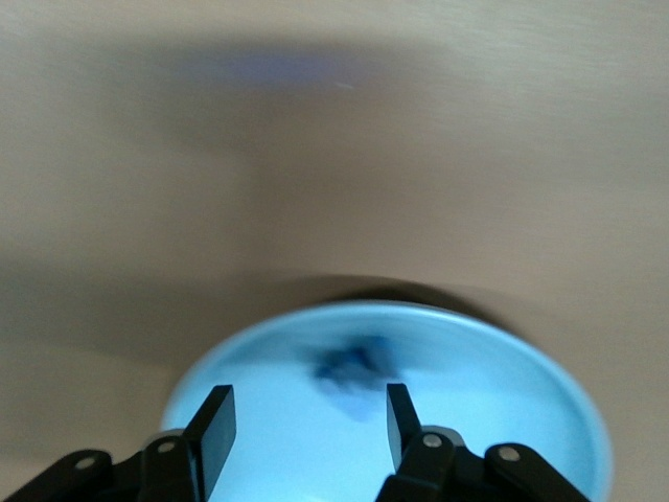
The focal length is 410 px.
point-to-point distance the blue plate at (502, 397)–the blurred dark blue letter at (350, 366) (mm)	68
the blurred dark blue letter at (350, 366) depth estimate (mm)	177
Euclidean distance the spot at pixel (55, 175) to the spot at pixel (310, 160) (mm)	103
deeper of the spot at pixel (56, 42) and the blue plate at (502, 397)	blue plate at (502, 397)
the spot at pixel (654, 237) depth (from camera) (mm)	151
